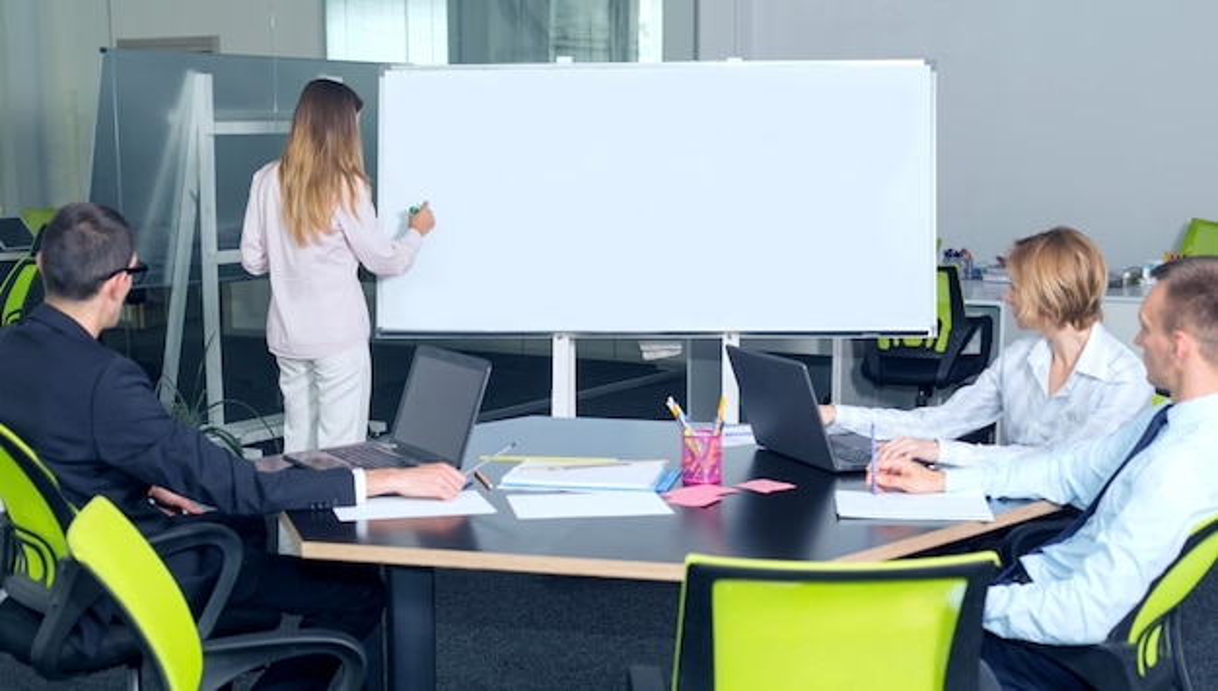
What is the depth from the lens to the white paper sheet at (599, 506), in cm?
277.5
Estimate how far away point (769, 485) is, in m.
2.920
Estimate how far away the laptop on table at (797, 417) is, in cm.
310.5
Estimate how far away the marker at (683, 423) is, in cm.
294.3
